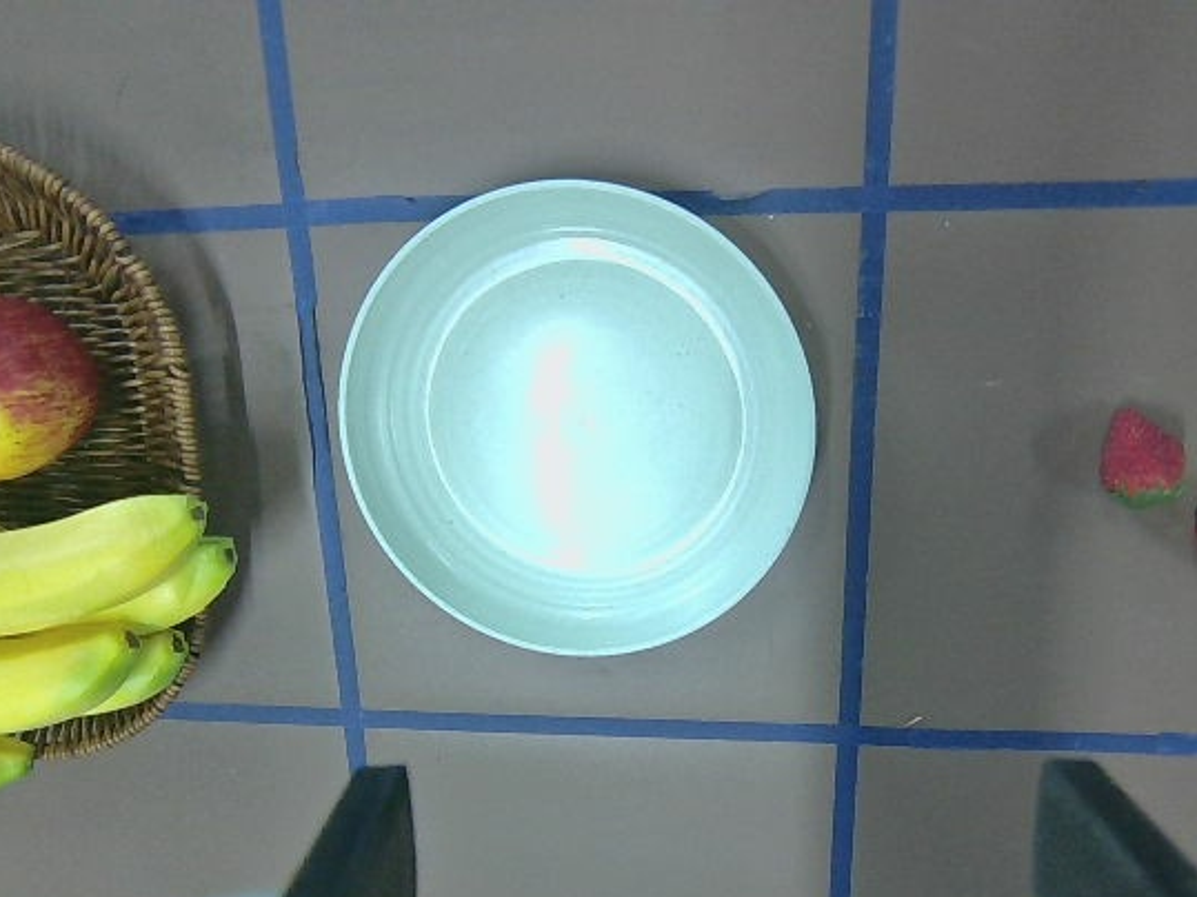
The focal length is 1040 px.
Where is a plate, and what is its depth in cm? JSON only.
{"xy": [578, 394], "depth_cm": 43.9}
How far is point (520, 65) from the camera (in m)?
0.408
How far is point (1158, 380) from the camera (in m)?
0.418
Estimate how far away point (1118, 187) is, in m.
0.398
